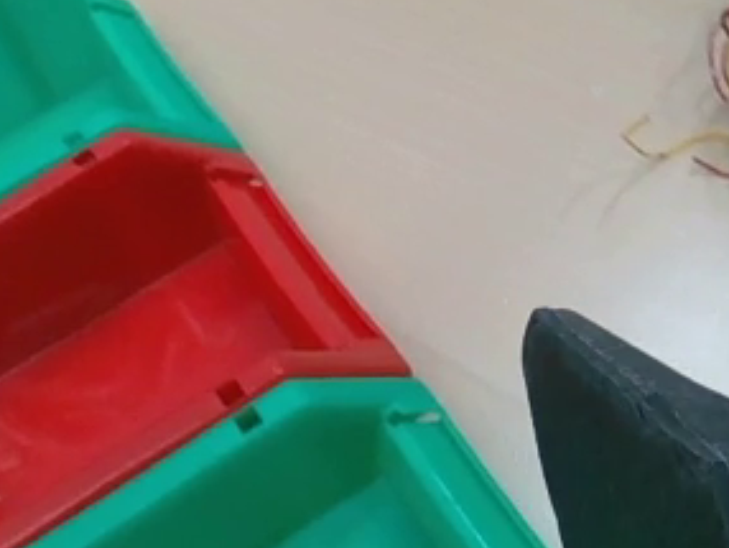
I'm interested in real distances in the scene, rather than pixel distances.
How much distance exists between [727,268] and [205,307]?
0.197m

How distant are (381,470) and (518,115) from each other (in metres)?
0.167

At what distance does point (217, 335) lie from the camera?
0.386 m

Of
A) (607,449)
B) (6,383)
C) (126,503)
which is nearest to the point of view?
(607,449)

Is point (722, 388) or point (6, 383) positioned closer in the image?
point (722, 388)

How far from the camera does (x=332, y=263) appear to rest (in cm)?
39.9

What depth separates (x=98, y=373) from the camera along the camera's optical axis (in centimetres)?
38.4

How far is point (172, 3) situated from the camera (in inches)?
19.46

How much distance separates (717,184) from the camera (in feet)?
1.291

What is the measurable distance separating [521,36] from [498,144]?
0.061 m

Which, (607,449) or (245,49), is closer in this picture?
(607,449)

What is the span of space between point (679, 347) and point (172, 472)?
0.186 m

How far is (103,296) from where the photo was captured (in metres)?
0.391

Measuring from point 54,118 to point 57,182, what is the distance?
0.130 meters

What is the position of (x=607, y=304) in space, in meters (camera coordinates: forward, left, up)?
(0.374, -0.088, -0.011)

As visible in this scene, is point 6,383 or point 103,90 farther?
point 103,90

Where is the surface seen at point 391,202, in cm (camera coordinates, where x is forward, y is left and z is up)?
(41.1, -1.0, 3.0)

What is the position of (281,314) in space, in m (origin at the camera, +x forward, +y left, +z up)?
(0.357, 0.030, -0.014)

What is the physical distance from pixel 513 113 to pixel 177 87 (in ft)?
0.468

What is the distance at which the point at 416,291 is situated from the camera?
38.8 cm

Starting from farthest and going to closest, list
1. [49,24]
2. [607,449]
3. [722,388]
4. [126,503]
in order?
[49,24]
[722,388]
[126,503]
[607,449]

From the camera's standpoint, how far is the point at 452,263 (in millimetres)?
392

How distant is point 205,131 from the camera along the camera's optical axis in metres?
0.392
